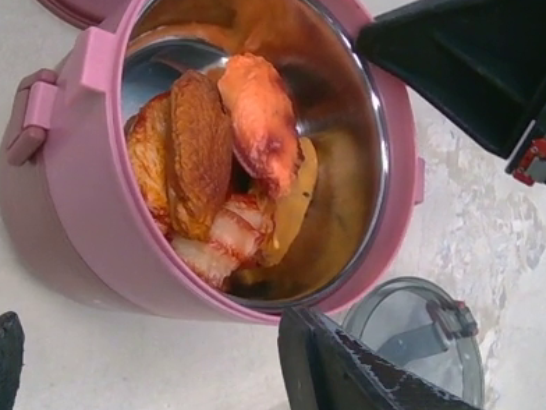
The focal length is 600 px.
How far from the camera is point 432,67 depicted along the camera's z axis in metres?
0.236

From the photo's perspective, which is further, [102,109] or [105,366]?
[105,366]

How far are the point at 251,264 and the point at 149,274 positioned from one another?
6.8 cm

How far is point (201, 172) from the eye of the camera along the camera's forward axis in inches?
9.23

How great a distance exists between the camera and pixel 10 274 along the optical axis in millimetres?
308

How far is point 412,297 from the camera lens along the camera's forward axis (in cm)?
47.0

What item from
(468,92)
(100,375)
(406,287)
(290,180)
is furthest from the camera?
(406,287)

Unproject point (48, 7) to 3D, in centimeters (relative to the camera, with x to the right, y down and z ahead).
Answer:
(-13.3, -11.6, 34.1)

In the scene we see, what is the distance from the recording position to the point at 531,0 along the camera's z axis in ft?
0.660

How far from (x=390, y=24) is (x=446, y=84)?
31 millimetres

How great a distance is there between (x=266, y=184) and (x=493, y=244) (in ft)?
1.361

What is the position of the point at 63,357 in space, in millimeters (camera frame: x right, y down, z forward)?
(-118, 85, 322)

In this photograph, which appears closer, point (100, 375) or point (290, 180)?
point (290, 180)

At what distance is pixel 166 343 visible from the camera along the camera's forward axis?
0.366 metres

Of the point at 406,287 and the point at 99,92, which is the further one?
the point at 406,287

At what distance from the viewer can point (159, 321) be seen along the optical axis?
365 millimetres

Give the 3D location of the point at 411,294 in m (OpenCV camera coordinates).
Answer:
(0.102, 0.068, 0.470)

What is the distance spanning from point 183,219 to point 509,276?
47.3cm

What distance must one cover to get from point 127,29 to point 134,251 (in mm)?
70

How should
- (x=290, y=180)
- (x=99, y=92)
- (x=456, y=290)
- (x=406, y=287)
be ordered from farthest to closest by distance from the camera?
1. (x=456, y=290)
2. (x=406, y=287)
3. (x=290, y=180)
4. (x=99, y=92)

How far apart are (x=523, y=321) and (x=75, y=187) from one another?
0.543 m

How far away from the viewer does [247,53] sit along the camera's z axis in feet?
0.886

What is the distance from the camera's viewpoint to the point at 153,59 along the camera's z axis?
245 millimetres
